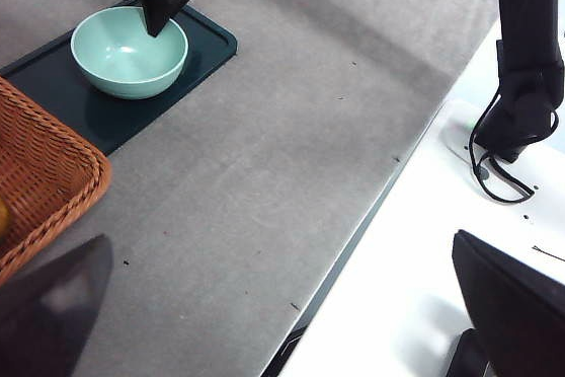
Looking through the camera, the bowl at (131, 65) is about 0.559 m away.
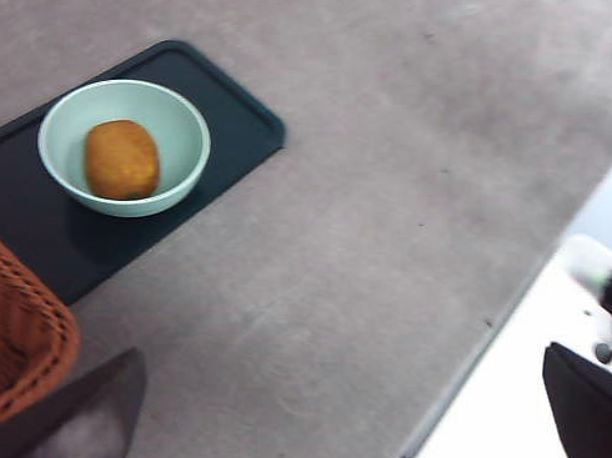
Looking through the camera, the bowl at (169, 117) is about 0.488 m away.
